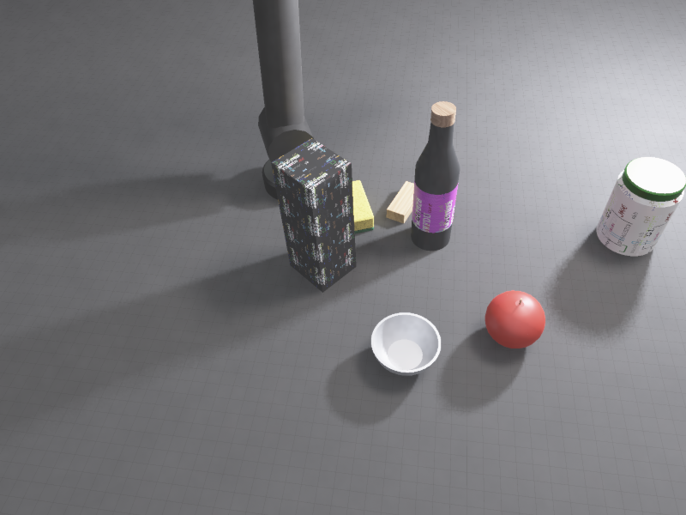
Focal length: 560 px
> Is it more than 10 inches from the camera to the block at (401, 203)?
yes
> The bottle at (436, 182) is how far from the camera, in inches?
28.9 inches
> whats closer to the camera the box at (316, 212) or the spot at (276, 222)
the box at (316, 212)
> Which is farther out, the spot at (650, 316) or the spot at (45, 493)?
the spot at (650, 316)
